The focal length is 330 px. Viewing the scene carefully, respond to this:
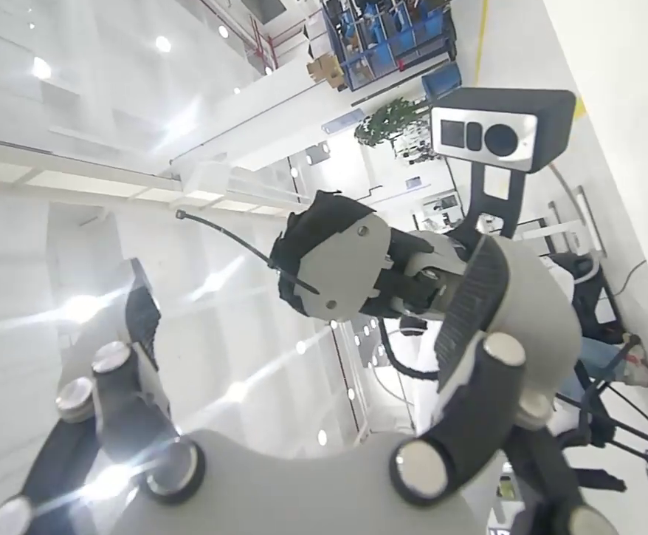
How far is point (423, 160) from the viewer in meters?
6.662

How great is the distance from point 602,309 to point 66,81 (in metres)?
5.922

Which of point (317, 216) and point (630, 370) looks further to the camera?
point (630, 370)

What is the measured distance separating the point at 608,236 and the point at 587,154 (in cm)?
53.9

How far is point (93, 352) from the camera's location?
0.274ft

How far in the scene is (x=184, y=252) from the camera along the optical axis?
5.172 meters

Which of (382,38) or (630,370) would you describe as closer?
(630,370)

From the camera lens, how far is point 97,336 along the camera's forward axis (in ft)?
0.283

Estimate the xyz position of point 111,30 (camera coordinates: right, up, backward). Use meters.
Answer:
(-3.138, 3.496, -4.295)

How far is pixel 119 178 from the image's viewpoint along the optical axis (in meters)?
4.108

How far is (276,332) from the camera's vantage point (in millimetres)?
6449

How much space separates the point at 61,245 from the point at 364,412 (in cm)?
680.5

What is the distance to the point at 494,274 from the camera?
91 millimetres

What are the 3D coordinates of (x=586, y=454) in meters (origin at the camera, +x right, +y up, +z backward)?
(2.314, -1.630, -3.293)

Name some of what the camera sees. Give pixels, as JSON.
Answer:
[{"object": "zip tie", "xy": [225, 232]}]

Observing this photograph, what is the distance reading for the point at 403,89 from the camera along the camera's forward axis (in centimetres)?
516.5

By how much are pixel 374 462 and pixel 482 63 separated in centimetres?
463.4

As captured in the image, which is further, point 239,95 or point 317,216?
point 239,95
